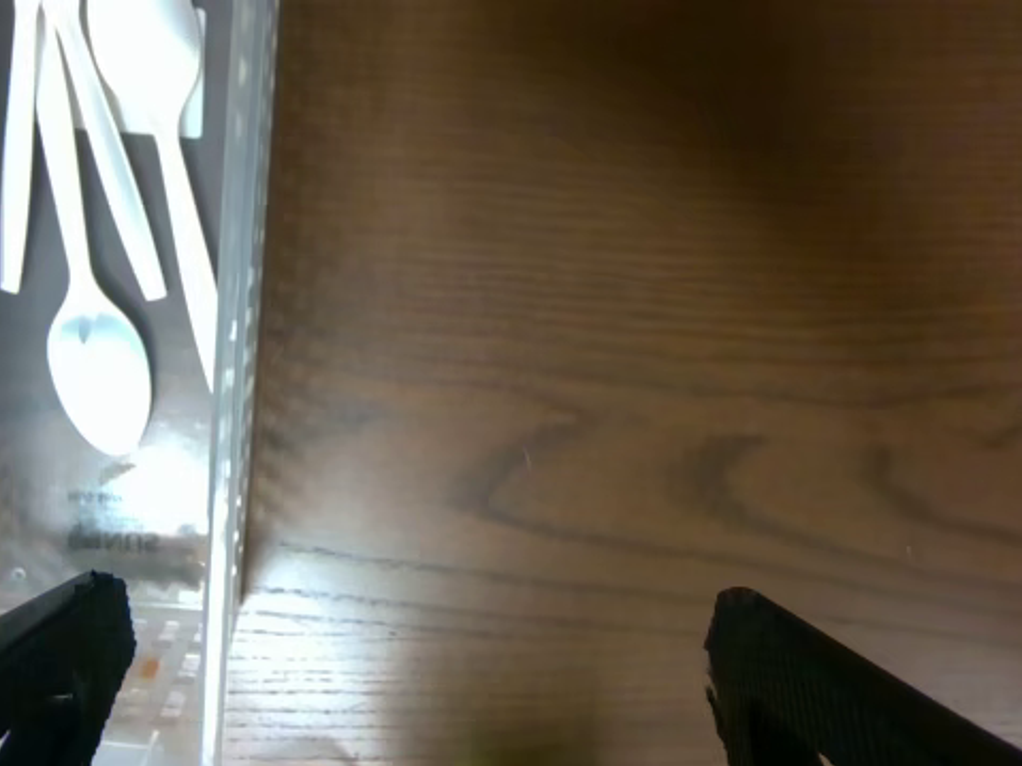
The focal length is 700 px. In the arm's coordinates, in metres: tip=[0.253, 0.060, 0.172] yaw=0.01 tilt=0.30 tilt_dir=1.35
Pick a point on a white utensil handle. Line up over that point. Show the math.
White utensil handle: at (190, 242)
Where the gripper would land: (384, 403)
Gap right in the picture ~ -0.072 m
Gap up in the picture ~ 0.063 m
Picture right, in the arm's axes = (cos(yaw), sin(yaw)) = (cos(0.01), sin(0.01)) = (1.000, 0.010)
Picture up, in the arm's axes = (-sin(yaw), cos(yaw)) = (-0.010, 1.000)
Move = gap right * picture right + gap up * picture up = -0.072 * (1.000, 0.010) + 0.063 * (-0.010, 1.000) = (-0.073, 0.062) m
Target = tip + move = (0.253, 0.060) + (-0.073, 0.062) = (0.180, 0.122) m
Distance to move = sqrt((-0.073)**2 + 0.062**2) = 0.096 m
Lined up to begin with (within 0.02 m)? 0.096 >= 0.02, so no
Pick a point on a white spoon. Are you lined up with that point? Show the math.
White spoon: at (94, 350)
Where the gripper would land: (384, 403)
Gap right in the picture ~ -0.110 m
Gap up in the picture ~ 0.022 m
Picture right, in the arm's axes = (cos(yaw), sin(yaw)) = (cos(0.01), sin(0.01)) = (1.000, 0.010)
Picture up, in the arm's axes = (-sin(yaw), cos(yaw)) = (-0.010, 1.000)
Move = gap right * picture right + gap up * picture up = -0.110 * (1.000, 0.010) + 0.022 * (-0.010, 1.000) = (-0.110, 0.021) m
Target = tip + move = (0.253, 0.060) + (-0.110, 0.021) = (0.143, 0.081) m
Distance to move = sqrt((-0.110)**2 + 0.021**2) = 0.112 m
Lined up (within 0.02 m)? 0.112 >= 0.02, so no
